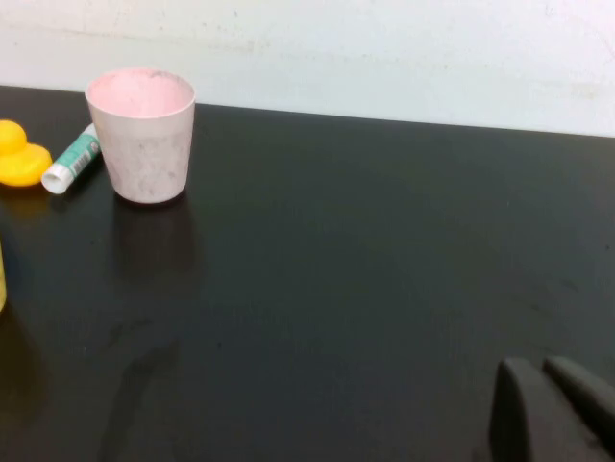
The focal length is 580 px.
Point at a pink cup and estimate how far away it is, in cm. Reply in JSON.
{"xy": [141, 108], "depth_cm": 48.5}
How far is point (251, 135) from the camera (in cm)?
57.1
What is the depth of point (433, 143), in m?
0.602
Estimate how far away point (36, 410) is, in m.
0.325
